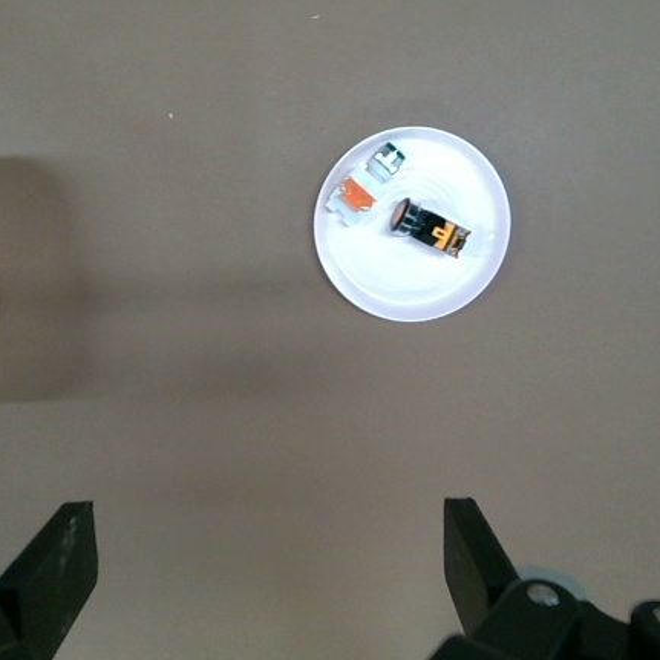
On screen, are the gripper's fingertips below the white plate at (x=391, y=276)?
yes
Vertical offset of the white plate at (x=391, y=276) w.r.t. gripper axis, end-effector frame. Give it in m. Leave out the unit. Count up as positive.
+0.029
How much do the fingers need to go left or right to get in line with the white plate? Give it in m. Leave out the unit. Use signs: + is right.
+0.096
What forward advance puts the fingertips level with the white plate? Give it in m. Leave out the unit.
0.428
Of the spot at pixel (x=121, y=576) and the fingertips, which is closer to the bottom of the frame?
the spot at pixel (x=121, y=576)
